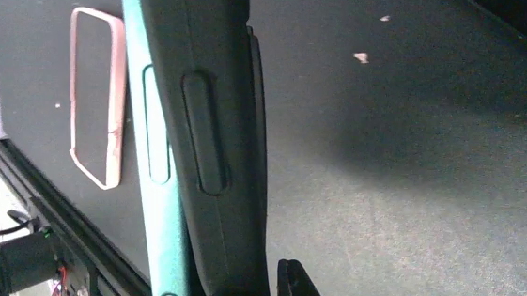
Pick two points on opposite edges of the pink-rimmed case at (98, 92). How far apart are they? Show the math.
Physical size: about 15.4 cm
Edge pixels: (98, 10), (98, 185)
Size in pixels = 185 - 10 = 175 px
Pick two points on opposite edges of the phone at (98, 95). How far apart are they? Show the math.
Physical size: about 15.4 cm
Edge pixels: (98, 10), (98, 185)
Size in pixels = 185 - 10 = 175 px
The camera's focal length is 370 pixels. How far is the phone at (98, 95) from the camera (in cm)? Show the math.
Distance from the camera = focal length * physical size / size in pixels = 370 * 15.4 / 175 = 32.6 cm
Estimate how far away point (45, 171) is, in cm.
48.3
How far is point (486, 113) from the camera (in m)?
0.130
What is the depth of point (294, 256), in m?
0.204
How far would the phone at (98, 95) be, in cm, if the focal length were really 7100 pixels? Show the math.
Distance from the camera = focal length * physical size / size in pixels = 7100 * 15.4 / 175 = 624.8 cm
